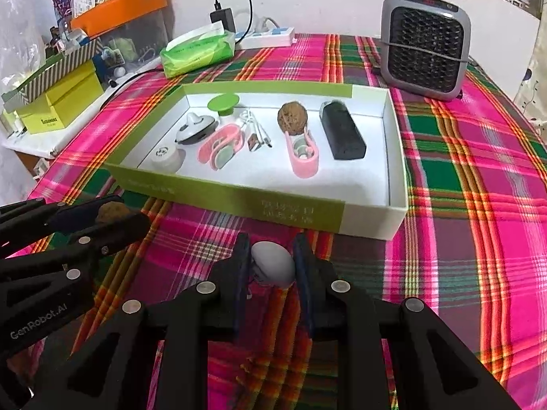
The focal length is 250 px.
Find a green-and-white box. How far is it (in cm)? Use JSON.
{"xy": [371, 210], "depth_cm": 12.8}
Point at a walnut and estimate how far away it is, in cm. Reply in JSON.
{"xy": [291, 115], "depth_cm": 21.5}
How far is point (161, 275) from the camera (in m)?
0.149
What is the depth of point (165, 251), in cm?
16.2
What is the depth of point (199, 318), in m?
0.063
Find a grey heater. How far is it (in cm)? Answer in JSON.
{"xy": [424, 31], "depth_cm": 20.4}
